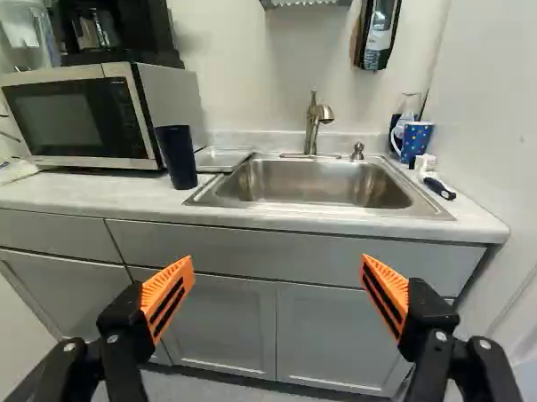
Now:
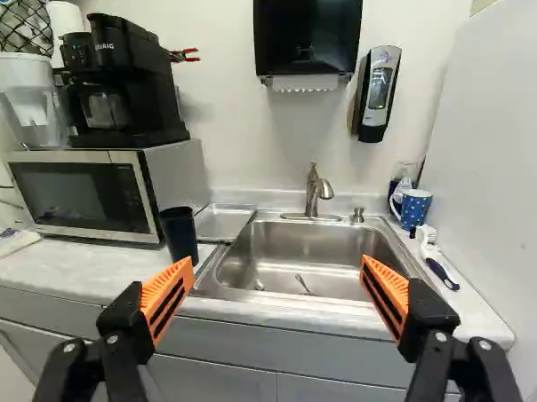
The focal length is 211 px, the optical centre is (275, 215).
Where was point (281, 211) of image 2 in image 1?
[280, 152]
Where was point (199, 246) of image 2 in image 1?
[198, 175]
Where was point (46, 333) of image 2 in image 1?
[48, 257]
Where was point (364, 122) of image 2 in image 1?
[368, 47]
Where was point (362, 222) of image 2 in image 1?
[362, 159]
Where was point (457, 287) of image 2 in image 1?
[453, 196]
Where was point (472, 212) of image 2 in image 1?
[473, 125]
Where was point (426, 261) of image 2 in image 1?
[424, 181]
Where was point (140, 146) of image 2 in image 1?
[133, 60]
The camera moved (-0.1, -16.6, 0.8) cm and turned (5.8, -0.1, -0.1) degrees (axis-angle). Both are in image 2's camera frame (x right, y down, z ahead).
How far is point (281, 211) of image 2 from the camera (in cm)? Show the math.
Same point in image 1: (280, 152)
Lens distortion: small
With the camera's turn undone = (280, 152) rotated by (-5.8, 0.1, 0.1) degrees = (280, 175)
Disparity in y = 175 - 211 = -36 px
Pixels from centre = 175 - 215 = -40 px
Depth = (focal length * move down - pixels from centre * move ahead) / disparity = (211 * (-16.6) - (-40) * 0.8) / (-36) = (-3502.6 - (-32)) / (-36) = -3470.6 / (-36) = 96.4 cm
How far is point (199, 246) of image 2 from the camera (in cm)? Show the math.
Same point in image 1: (198, 175)
Lens distortion: small
With the camera's turn undone = (198, 175) rotated by (-5.8, 0.1, 0.1) degrees = (200, 197)
Disparity in y = 197 - 246 = -49 px
Pixels from centre = 197 - 215 = -18 px
Depth = (focal length * move down - pixels from centre * move ahead) / disparity = (211 * (-16.6) - (-18) * 0.8) / (-49) = (-3502.6 - (-14.4)) / (-49) = -3488.2 / (-49) = 71.2 cm
